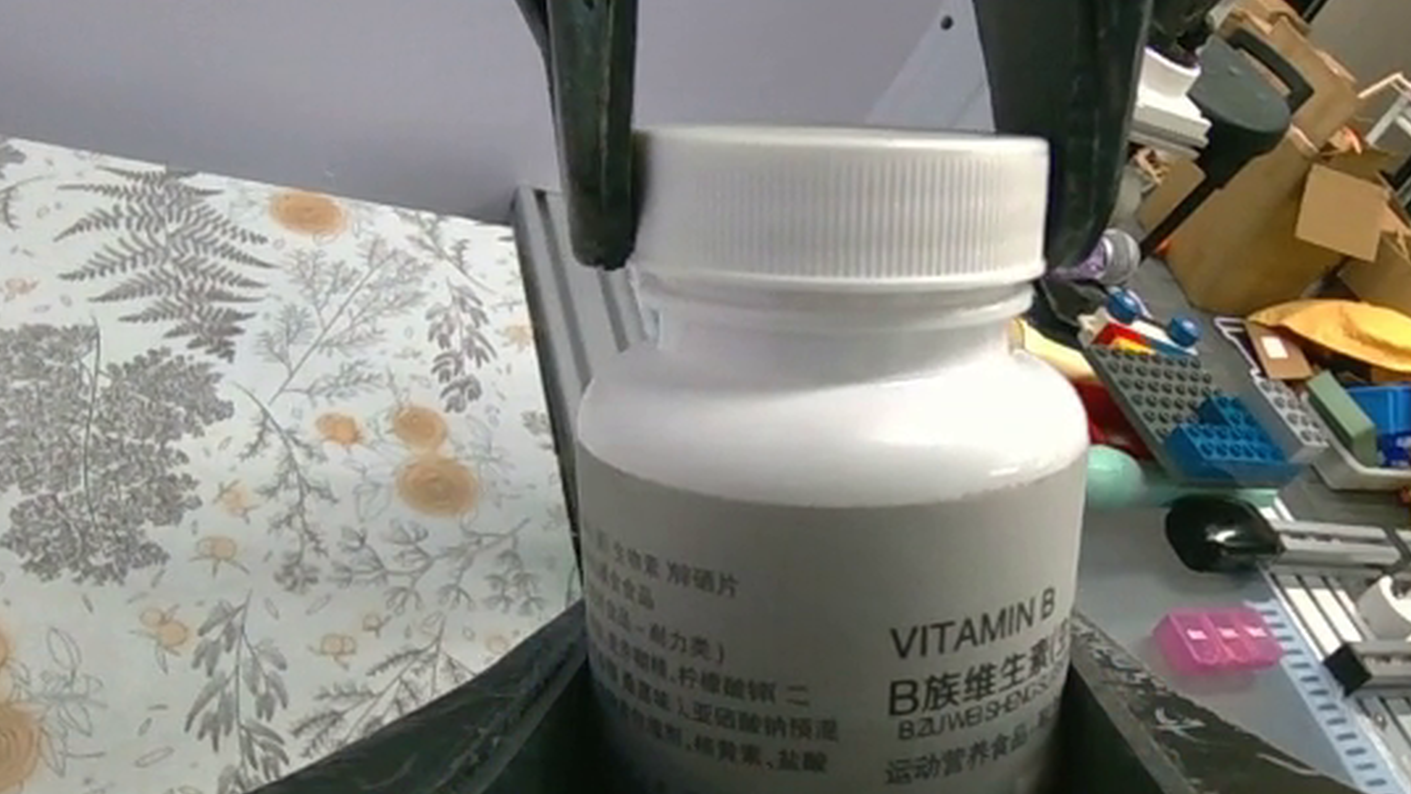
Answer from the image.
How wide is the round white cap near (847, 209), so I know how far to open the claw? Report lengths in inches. 0.5 inches
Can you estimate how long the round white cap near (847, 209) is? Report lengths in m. 0.034 metres.
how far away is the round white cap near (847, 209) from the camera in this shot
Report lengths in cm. 8.8 centimetres or so.
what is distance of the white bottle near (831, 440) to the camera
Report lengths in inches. It's 3.6 inches away.
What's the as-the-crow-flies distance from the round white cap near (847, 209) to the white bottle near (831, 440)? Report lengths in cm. Around 1.8 centimetres, point to point.
